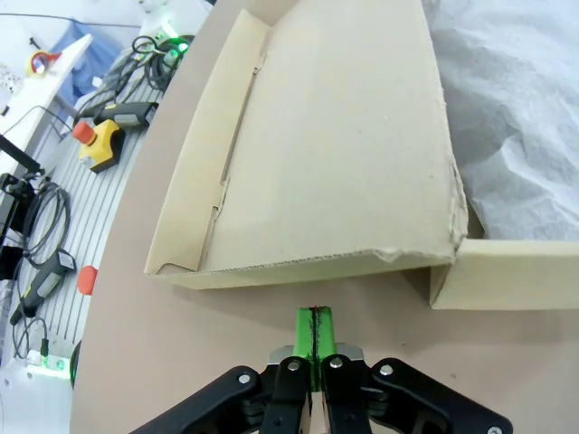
(1) Which is farther out, point 21,265 or point 227,404? Tell me briefly.
Solution: Point 21,265 lies farther out.
(2) From where this photo was taken, how far away is point 496,77? Tell me briefly.
Solution: I'd estimate 15.4 cm.
(3) What's the straight distance from point 21,265 over to point 119,41? Tell me briefly.
Solution: Somewhere around 183.6 cm.
(4) How far is point 147,385 to point 496,77? Tell me briefly.
Solution: Just about 34.4 cm.
